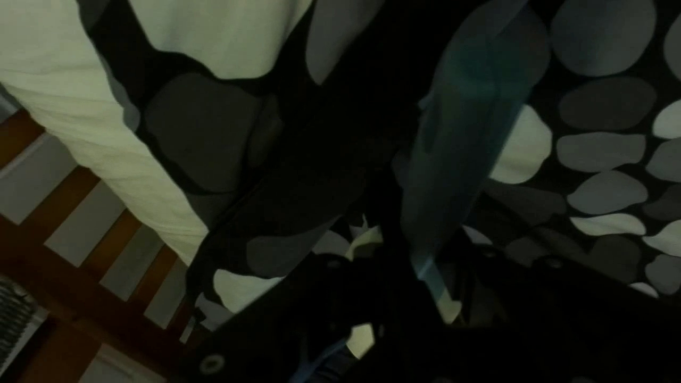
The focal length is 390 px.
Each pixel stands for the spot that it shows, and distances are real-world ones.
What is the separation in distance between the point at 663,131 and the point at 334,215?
23.9cm

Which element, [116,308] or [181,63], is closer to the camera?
[181,63]

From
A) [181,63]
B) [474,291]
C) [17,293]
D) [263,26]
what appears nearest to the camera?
[474,291]

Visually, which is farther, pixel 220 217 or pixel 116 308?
pixel 116 308

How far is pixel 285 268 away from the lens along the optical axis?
0.40 m

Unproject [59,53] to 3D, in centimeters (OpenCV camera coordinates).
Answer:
(-27.1, -13.4, 37.5)

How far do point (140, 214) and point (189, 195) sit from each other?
0.979ft

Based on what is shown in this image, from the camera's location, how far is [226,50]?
22.7 cm

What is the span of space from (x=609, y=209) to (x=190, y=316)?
70.3 cm

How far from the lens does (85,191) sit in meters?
0.59

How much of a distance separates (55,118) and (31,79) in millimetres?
59

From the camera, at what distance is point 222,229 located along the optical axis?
0.38m

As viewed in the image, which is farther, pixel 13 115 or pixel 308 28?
pixel 13 115

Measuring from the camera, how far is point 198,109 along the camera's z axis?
0.27m

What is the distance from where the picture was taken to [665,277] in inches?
14.55

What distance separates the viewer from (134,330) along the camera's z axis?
0.64 metres

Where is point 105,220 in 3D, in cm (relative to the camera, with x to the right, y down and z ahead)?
(-37.4, 4.4, 61.8)

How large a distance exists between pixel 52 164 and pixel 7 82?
0.525 feet

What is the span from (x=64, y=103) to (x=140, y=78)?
0.24 meters

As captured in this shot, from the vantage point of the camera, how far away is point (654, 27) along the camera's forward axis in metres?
0.22

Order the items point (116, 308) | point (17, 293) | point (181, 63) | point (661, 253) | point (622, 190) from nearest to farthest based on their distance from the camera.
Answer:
1. point (181, 63)
2. point (622, 190)
3. point (661, 253)
4. point (17, 293)
5. point (116, 308)

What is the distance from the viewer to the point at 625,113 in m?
0.26

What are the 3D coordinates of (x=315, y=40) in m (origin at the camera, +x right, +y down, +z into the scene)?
(-0.015, -0.086, 0.219)
